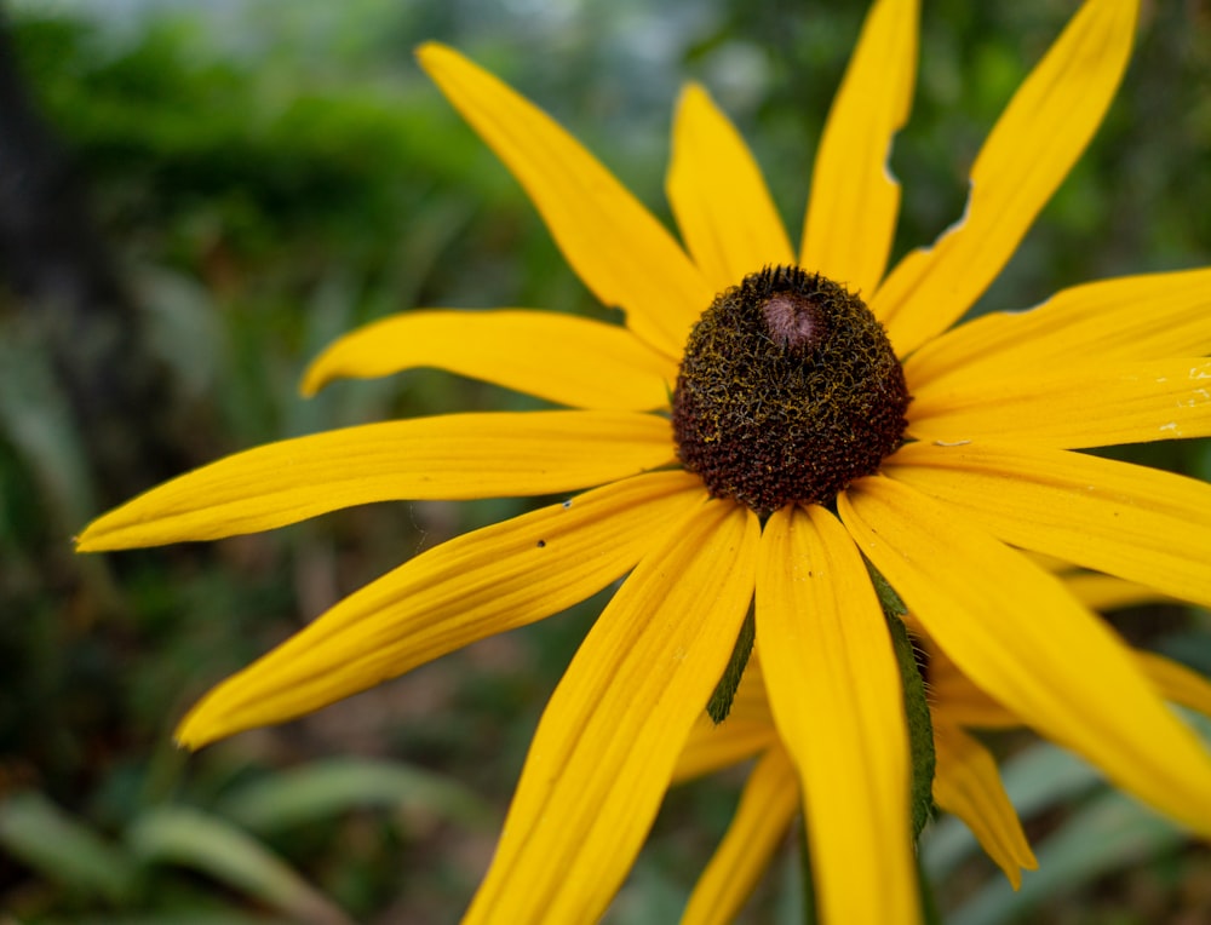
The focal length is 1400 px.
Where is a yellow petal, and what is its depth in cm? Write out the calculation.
Pixel: (388, 470)
Opposite edges: (82, 533), (664, 431)
Apparent size = √((664 - 82)² + (533 - 431)²) = 591 px
Physical size ≈ 3.7 cm
Depth = focal length · physical size / apparent size = 1400 · 3.7 / 591 = 8.8 cm
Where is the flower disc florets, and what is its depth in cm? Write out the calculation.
Pixel: (787, 392)
Opposite edges: (729, 497), (843, 288)
Apparent size = √((843 - 729)² + (497 - 288)²) = 238 px
Physical size ≈ 1.5 cm
Depth = focal length · physical size / apparent size = 1400 · 1.5 / 238 = 8.8 cm
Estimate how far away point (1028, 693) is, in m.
0.07
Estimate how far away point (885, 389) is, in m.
0.09
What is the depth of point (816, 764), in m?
0.07
